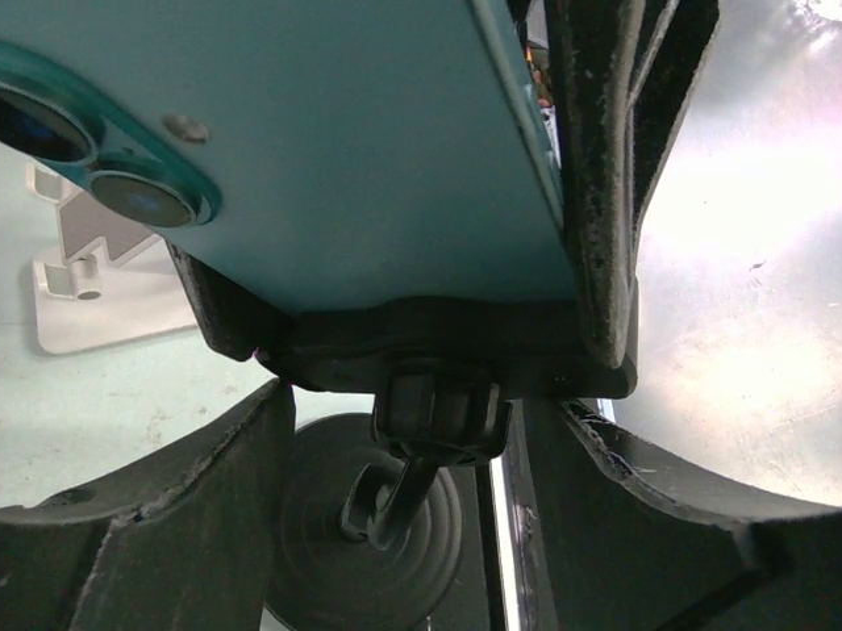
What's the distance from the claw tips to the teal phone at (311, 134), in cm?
8.6 centimeters
